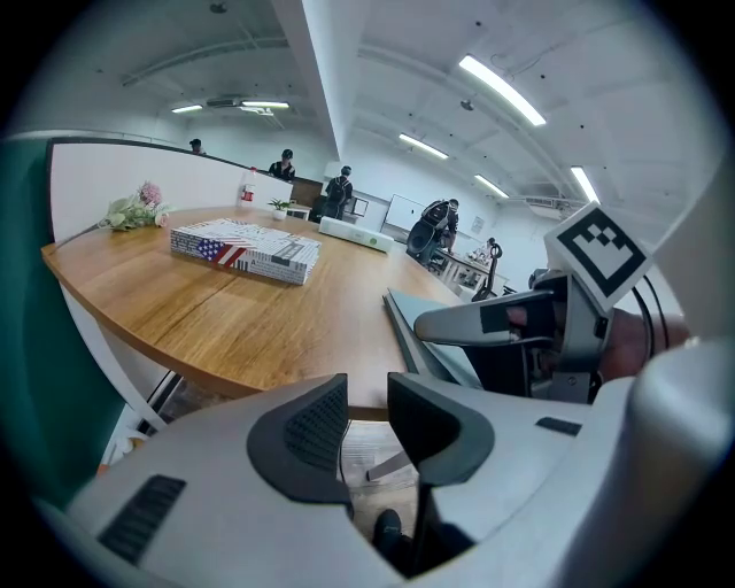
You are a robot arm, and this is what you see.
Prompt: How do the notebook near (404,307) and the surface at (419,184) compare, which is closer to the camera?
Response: The notebook near (404,307).

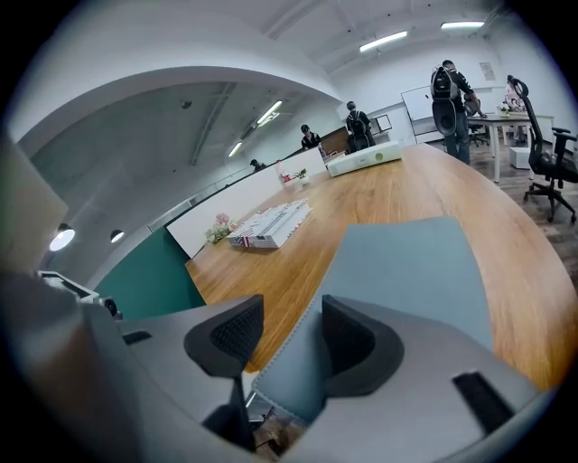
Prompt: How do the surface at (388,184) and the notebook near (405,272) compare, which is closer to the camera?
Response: The notebook near (405,272).

